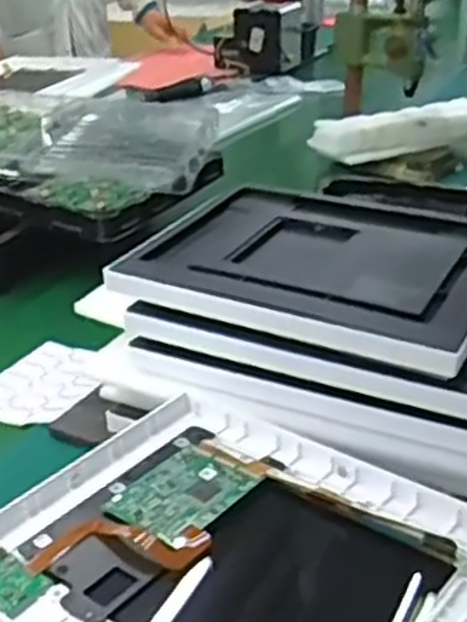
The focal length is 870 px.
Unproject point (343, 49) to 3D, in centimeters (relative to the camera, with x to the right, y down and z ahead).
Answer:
(18.4, -43.5, 151.3)

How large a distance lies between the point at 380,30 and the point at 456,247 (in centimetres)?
80.7

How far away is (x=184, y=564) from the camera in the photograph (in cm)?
52.5

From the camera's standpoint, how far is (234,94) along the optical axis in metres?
2.010

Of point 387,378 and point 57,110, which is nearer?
point 387,378

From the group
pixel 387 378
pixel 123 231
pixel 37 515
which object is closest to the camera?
pixel 37 515

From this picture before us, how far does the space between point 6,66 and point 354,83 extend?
72.3 cm

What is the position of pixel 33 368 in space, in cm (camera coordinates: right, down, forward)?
(-20.9, 6.1, 90.9)

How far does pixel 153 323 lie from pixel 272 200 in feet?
0.792

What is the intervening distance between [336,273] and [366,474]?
7.75 inches

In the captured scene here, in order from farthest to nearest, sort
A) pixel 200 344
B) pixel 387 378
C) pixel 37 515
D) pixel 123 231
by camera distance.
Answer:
1. pixel 123 231
2. pixel 200 344
3. pixel 387 378
4. pixel 37 515

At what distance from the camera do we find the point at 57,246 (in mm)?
1054

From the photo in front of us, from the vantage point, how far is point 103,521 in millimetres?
573

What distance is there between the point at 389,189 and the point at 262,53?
87.4 centimetres

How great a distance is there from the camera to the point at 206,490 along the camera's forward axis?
23.31 inches

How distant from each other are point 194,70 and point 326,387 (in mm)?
1408

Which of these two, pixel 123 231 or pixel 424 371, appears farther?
pixel 123 231

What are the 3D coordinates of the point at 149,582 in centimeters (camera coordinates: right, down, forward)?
(-5.2, 16.7, 52.4)

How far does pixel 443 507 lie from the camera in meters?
0.578

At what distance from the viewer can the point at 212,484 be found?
1.954 feet

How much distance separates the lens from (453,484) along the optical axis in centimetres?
65.9

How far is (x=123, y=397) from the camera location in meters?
0.766

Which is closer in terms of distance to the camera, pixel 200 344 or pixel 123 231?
pixel 200 344
